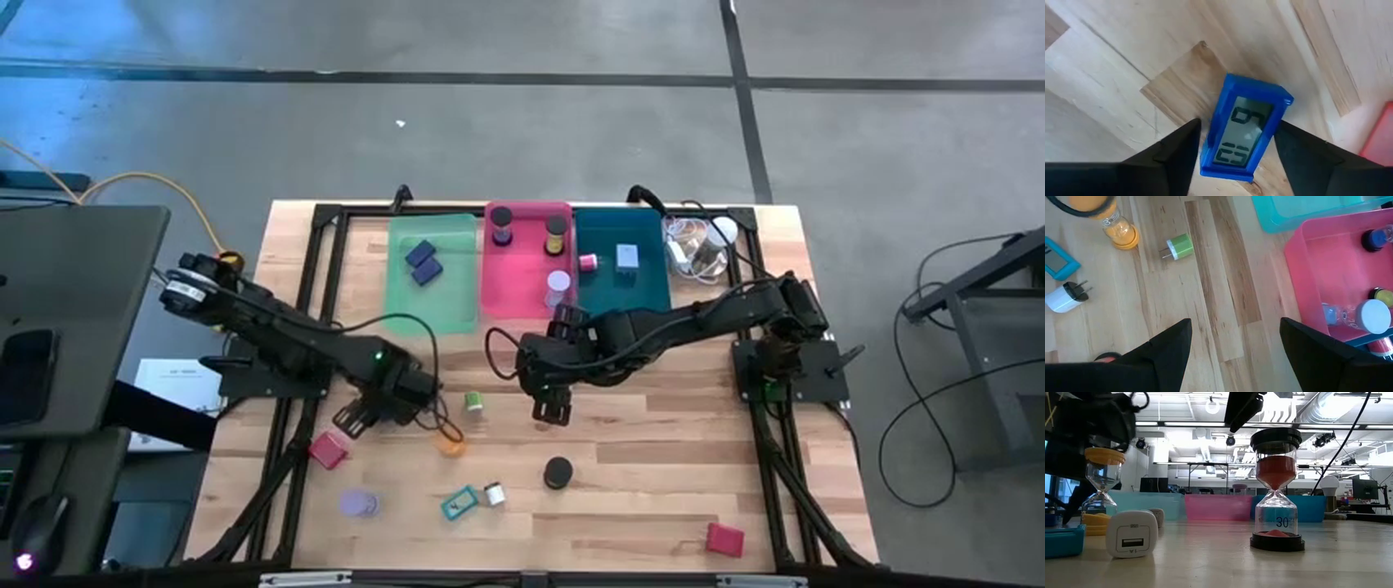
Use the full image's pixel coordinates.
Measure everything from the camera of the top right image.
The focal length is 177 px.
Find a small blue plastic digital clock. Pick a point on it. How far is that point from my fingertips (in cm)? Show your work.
Where the fingertips would meet: at (1236, 130), depth ≈ 11.0 cm
Small blue plastic digital clock: at (1243, 131), depth ≈ 8.7 cm
Forward = object depth - fingertip depth = 8.7 - 11.0 = -2.3 cm
Right of the fingertips ≈ 0.2 cm
Down from the fingertips ≈ -0.4 cm
Distance = sqrt(forward^2 + right^2 + down^2) = sqrt((-2.3)^2 + 0.2^2 + (-0.4)^2) = 2.3 cm
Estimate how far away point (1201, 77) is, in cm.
8.4
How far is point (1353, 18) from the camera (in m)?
0.083
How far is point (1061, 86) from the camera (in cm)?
7.5
